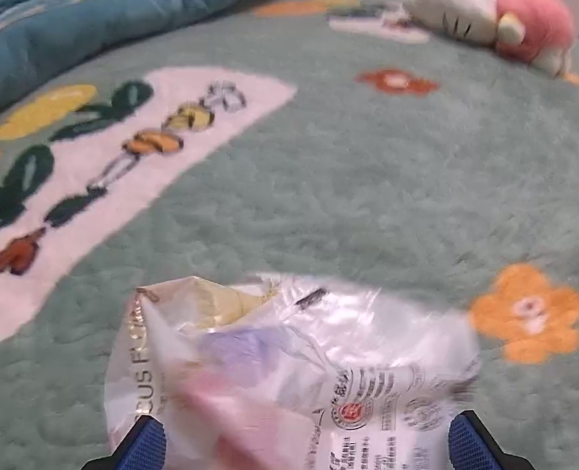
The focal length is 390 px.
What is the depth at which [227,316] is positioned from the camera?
5.18 inches

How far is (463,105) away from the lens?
347 millimetres

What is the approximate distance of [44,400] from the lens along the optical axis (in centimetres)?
13.6

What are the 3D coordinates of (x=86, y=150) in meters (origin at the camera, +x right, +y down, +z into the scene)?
(-0.158, -0.075, 0.272)

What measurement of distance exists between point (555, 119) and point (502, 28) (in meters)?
0.199

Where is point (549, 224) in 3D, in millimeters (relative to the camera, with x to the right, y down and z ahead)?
(184, -18, 233)

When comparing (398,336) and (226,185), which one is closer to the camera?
(398,336)

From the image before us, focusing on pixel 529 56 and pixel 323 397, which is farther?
pixel 529 56

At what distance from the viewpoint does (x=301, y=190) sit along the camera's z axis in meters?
0.238

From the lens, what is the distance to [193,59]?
39.5cm

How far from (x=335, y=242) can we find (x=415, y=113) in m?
0.184

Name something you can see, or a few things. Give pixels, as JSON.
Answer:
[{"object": "clear bag", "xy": [294, 430]}]

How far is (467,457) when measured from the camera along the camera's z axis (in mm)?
84

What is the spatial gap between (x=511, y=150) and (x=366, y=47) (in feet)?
0.792

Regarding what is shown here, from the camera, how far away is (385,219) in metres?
0.225

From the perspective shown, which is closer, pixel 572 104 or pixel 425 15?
pixel 572 104

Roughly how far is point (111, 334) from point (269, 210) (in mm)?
110

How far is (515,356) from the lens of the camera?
16.4 centimetres
